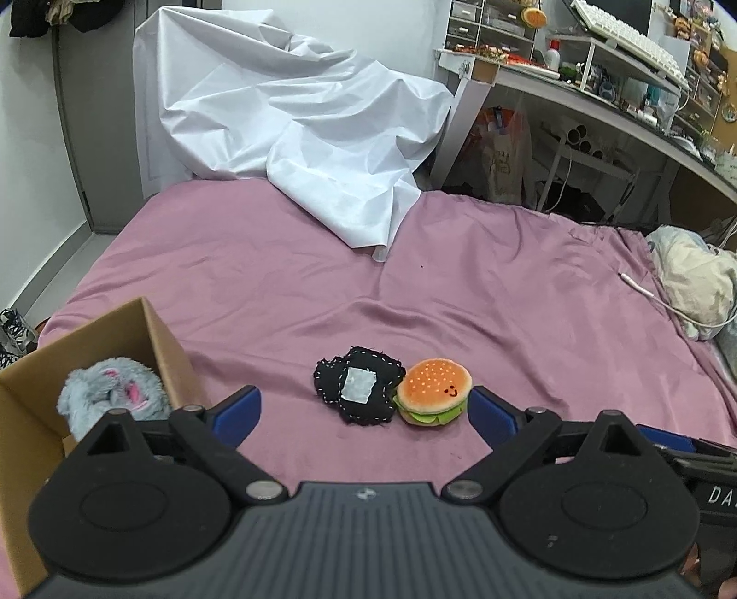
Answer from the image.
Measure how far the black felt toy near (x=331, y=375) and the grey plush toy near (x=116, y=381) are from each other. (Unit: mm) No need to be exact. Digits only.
157
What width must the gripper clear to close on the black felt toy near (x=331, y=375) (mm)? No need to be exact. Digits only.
61
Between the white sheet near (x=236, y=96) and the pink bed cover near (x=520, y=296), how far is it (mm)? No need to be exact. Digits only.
589
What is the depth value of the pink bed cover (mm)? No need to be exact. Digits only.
347
